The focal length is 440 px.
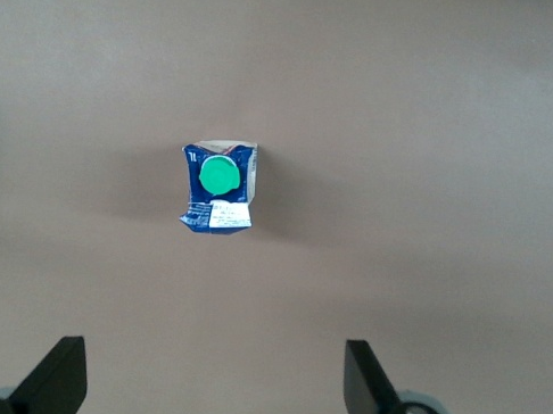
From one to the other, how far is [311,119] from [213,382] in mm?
387

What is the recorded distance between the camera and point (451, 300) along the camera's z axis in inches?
24.17

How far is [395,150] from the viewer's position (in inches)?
22.69

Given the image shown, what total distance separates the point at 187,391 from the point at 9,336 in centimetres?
26.3

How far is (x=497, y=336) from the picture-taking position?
62.5 centimetres

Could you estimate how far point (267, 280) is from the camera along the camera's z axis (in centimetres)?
60.0

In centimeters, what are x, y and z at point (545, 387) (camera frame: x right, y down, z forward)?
(37.3, 25.0, 64.1)

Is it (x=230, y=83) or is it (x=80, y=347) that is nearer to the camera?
(x=80, y=347)

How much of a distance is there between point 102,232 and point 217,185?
11.03 inches

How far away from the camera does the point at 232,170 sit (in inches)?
14.67

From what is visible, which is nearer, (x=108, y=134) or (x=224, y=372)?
(x=108, y=134)

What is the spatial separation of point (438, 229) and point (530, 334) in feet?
0.656

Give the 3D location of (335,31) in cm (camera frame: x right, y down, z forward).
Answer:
(7.3, -22.0, 54.8)

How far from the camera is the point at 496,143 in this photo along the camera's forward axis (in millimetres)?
580

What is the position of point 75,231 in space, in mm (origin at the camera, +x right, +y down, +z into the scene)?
(-271, 33, 579)

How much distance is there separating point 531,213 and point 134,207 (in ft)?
1.720

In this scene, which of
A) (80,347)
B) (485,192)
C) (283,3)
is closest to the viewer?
(80,347)

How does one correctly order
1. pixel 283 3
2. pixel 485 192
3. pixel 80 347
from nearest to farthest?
pixel 80 347, pixel 283 3, pixel 485 192

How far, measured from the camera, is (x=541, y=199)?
1.952 ft

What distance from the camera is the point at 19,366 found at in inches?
23.97

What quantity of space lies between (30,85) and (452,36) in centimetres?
54.2

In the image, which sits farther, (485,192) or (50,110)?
(485,192)

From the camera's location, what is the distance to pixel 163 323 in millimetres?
605
